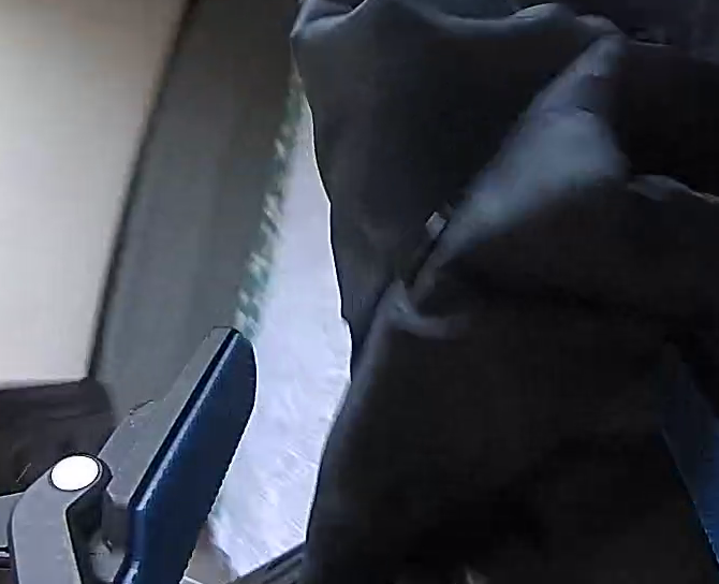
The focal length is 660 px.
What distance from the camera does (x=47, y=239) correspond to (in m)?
1.01

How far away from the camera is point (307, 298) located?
0.84m

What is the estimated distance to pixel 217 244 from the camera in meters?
1.08

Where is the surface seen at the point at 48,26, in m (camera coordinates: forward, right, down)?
(1.019, -0.566, -0.439)

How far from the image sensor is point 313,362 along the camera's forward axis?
777 millimetres

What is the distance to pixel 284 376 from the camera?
0.88 m

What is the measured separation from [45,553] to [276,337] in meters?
0.89

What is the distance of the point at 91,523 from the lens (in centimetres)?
8.0

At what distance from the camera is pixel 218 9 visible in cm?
112.3

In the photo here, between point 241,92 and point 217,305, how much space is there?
371 mm

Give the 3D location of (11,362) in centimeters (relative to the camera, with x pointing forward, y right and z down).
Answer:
(98.5, -57.2, 13.6)

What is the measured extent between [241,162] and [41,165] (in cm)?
35.0

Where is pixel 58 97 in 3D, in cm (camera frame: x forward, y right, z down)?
(102.4, -52.6, -30.9)

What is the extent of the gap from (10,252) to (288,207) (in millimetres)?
477

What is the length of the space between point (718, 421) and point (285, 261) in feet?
2.96

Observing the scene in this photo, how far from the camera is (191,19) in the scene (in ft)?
3.63

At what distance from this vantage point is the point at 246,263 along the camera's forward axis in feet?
3.58
